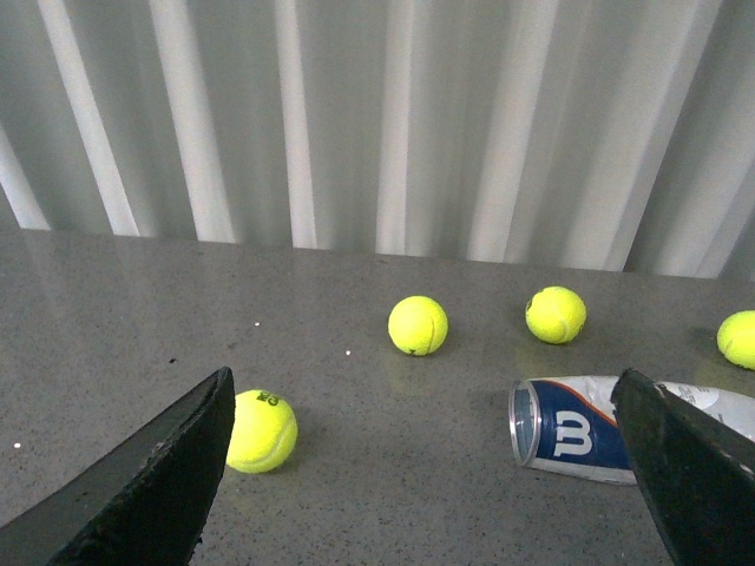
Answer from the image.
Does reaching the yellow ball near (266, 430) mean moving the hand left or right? Left
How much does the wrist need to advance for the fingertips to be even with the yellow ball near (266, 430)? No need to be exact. Approx. 18 centimetres
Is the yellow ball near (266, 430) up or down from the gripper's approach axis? Down
